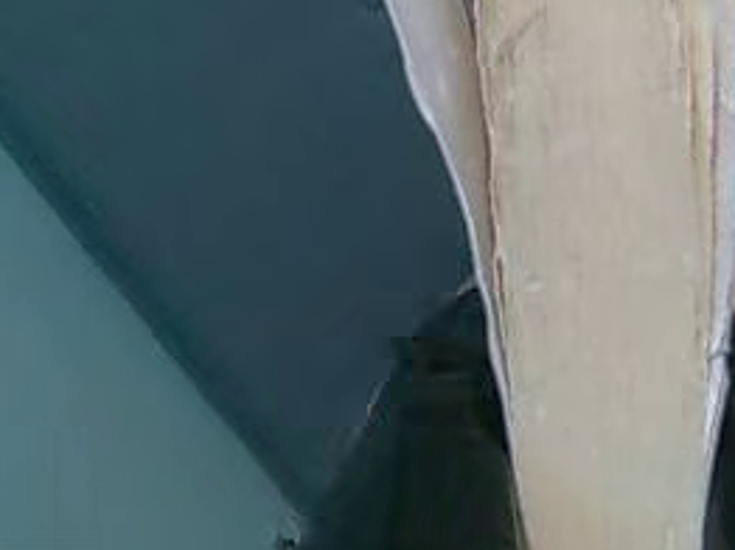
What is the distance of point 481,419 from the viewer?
8.0 cm

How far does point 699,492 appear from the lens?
0.07 m

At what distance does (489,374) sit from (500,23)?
0.03 m

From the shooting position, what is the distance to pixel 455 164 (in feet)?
0.30

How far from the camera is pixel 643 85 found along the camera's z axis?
0.09m

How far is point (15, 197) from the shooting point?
0.71 metres

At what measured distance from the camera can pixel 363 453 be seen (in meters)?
0.08

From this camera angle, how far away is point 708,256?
8.0 cm

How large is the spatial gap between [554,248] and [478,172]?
0.01 meters

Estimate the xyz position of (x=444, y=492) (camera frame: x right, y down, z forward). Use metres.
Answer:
(0.005, 0.013, 0.071)

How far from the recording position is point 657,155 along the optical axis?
84 millimetres

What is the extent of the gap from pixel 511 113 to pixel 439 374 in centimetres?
2.1

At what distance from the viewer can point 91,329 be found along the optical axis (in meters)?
0.75

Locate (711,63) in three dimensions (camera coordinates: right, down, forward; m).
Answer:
(0.026, -0.016, 0.085)

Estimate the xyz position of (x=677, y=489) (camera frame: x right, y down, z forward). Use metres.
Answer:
(0.020, 0.014, 0.075)

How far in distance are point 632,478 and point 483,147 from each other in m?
0.03
